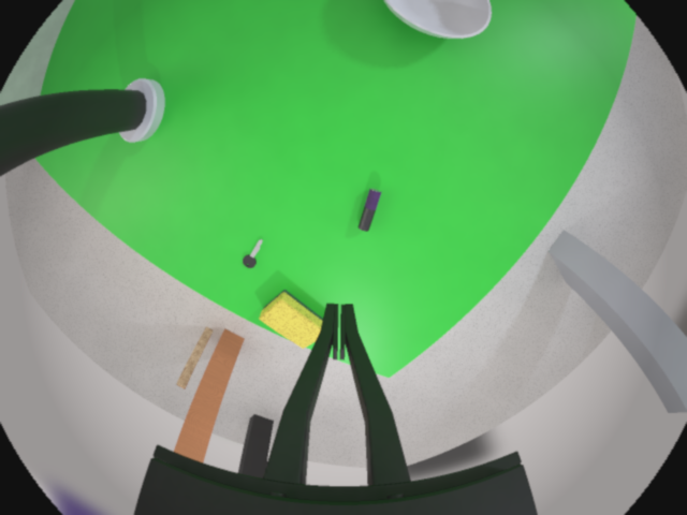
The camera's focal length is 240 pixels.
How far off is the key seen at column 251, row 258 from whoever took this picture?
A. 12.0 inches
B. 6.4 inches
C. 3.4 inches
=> A.
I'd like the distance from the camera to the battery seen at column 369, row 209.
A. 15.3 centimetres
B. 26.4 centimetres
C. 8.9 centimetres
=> B.
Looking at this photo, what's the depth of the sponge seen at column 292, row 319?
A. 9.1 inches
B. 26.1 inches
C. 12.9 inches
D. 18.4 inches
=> C.
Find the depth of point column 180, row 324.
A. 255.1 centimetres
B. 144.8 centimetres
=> B.
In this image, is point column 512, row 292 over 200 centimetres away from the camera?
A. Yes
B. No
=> B.
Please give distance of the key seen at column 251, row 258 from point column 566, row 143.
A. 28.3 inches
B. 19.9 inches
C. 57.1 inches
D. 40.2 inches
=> B.
